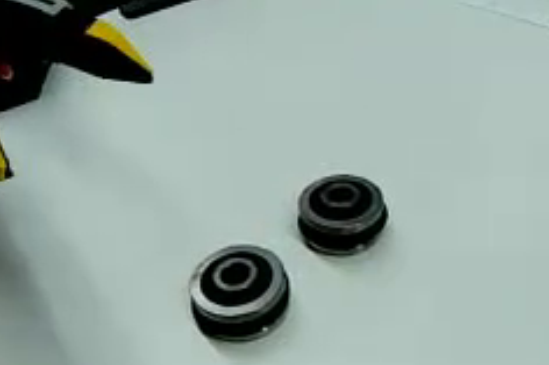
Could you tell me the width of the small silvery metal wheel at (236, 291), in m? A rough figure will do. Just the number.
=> 0.04
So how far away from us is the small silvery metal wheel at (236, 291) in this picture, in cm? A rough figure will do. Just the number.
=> 20
